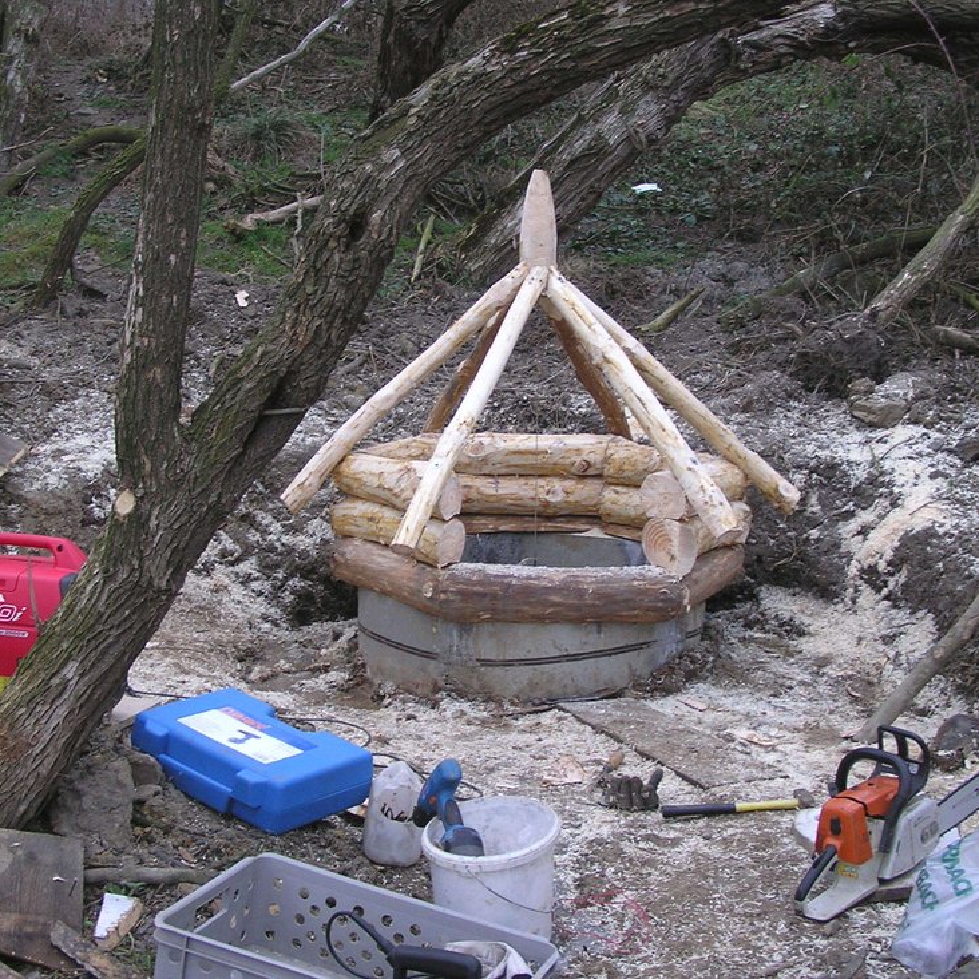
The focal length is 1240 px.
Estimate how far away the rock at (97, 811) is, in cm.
326.8
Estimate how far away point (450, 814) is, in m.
3.244
